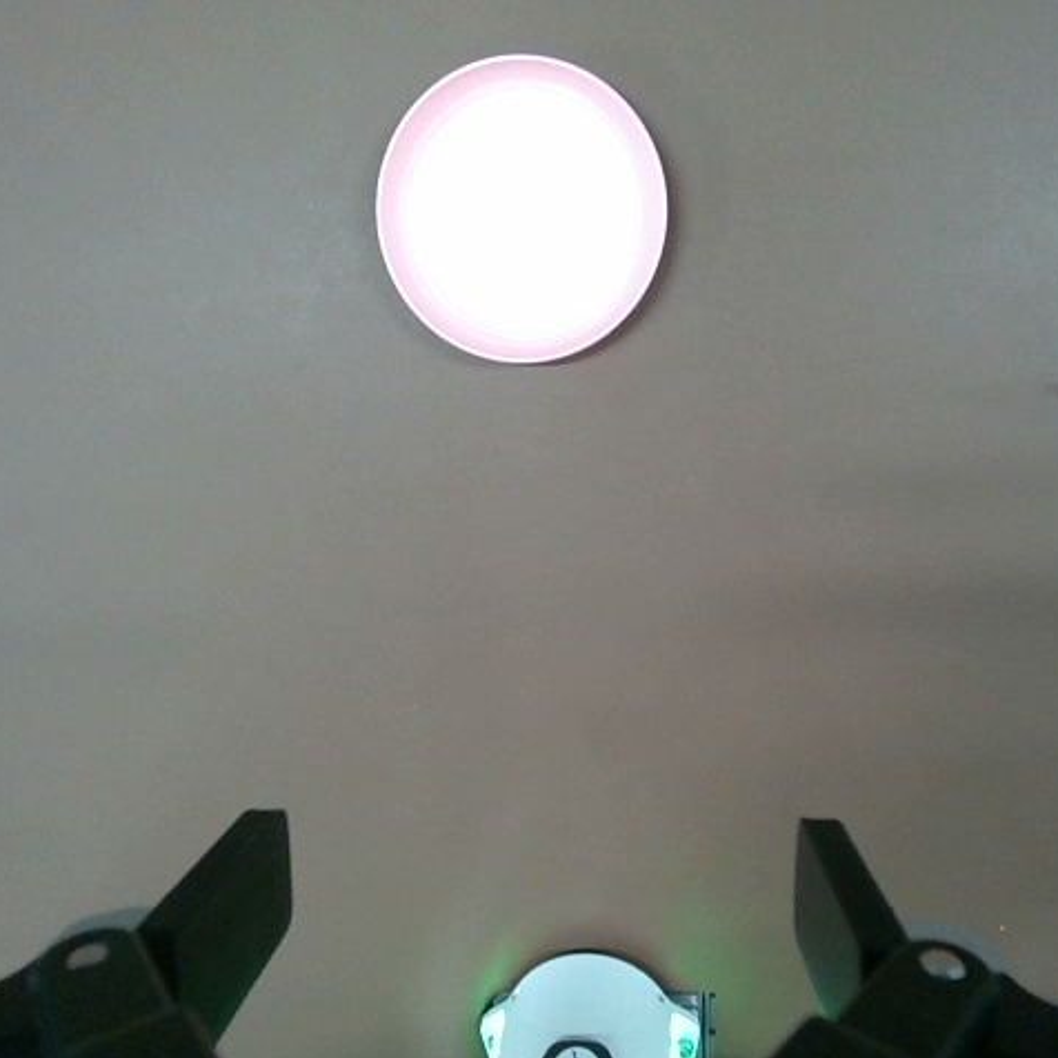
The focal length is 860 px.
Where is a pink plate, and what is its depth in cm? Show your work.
Pixel: (518, 176)
Edge pixels: (521, 56), (521, 361)
Apparent size = 361 - 56 = 305 px
True size ~ 19.7 cm
Depth = focal length * true size / apparent size = 860 * 19.7 / 305 = 55.5 cm
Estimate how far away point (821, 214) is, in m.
0.592
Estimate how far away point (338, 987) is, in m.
0.758
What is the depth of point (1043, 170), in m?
0.577
